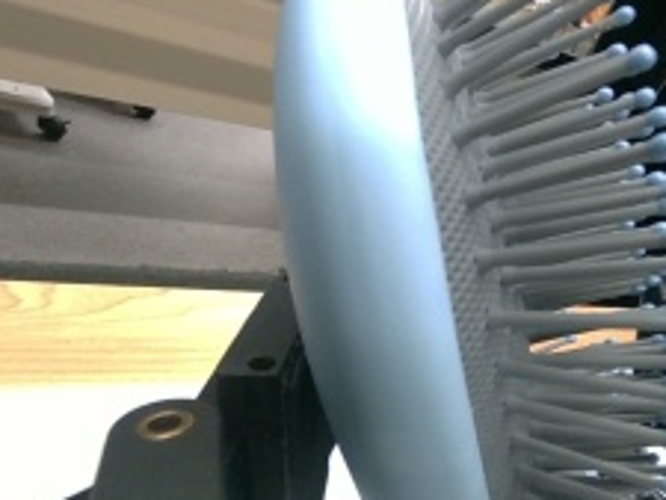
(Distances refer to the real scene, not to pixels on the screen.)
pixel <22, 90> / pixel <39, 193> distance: 1.0 feet
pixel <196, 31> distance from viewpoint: 4.1 feet
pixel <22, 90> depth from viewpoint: 5.5 feet
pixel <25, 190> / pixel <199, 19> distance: 1.9 feet
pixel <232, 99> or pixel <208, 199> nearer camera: pixel <232, 99>
